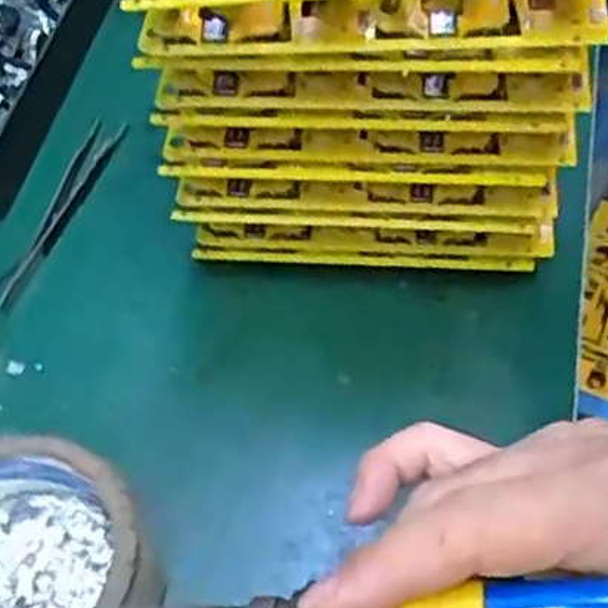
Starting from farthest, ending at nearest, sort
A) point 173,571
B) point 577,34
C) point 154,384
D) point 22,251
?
point 22,251, point 154,384, point 173,571, point 577,34

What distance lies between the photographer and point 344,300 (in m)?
0.397

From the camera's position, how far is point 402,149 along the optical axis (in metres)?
0.336

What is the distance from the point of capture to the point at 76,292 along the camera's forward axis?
0.407 meters

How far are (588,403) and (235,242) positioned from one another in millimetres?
341

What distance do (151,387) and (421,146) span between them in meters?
0.144

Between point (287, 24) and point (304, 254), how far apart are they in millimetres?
117

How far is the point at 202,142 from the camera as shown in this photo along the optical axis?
1.129ft

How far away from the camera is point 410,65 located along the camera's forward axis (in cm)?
29.4

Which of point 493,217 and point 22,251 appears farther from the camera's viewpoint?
point 22,251

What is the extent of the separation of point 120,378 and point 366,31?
0.174 meters

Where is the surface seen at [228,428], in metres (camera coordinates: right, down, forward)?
(-0.030, 0.049, 0.370)

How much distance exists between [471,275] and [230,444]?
0.120 metres

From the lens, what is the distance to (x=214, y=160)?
1.125 feet

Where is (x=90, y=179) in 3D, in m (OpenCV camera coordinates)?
(-0.101, -0.059, 0.442)

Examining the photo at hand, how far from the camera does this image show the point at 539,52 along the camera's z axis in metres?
0.285

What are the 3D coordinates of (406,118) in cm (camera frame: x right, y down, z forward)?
(3.5, -6.3, 31.6)

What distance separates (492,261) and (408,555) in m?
0.174

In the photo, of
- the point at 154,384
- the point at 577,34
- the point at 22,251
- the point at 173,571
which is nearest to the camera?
the point at 577,34

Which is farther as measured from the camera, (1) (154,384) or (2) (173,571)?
(1) (154,384)

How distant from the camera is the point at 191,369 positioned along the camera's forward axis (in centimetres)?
38.1

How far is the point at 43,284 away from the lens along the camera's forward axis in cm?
41.1

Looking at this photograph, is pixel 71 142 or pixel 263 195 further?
pixel 71 142
